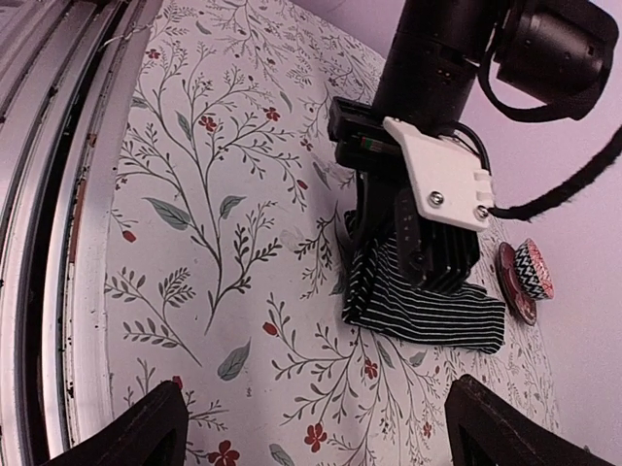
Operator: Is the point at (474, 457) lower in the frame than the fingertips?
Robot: yes
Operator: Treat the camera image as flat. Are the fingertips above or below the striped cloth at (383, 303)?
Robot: below
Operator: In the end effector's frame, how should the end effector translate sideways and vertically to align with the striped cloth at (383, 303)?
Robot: right by 5.6 cm and down by 7.5 cm
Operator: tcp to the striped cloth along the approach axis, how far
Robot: 14.6 cm
